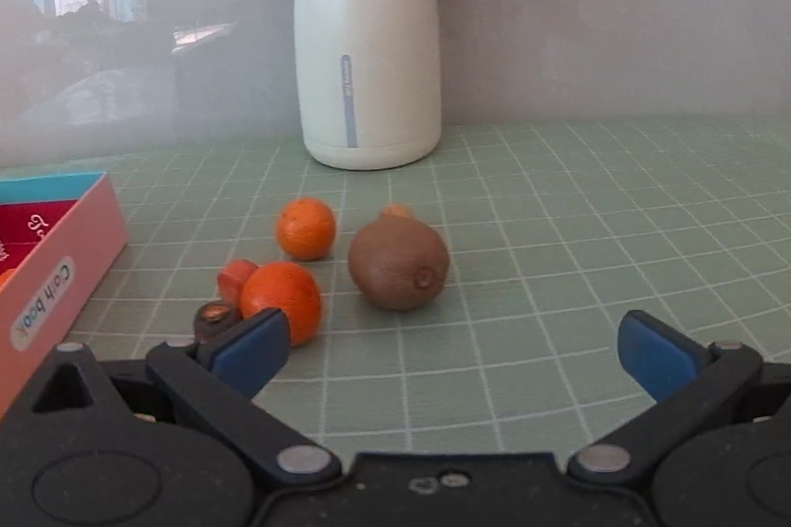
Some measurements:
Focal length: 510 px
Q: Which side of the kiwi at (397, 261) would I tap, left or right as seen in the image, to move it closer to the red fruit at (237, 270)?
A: Right.
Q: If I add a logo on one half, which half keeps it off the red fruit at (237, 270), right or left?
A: Right.
